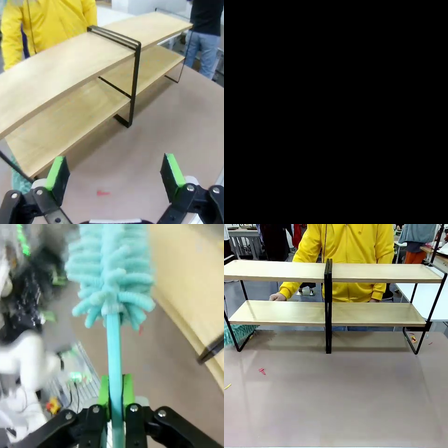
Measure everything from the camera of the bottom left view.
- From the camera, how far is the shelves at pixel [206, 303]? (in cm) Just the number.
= 32.8
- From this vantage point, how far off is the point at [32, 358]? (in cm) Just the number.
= 70.5
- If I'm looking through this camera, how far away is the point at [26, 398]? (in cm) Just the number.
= 104.2
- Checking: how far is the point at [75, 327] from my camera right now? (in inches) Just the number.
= 36.7
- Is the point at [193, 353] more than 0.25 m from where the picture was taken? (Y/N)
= Y.
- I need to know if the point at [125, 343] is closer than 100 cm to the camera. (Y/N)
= Y.
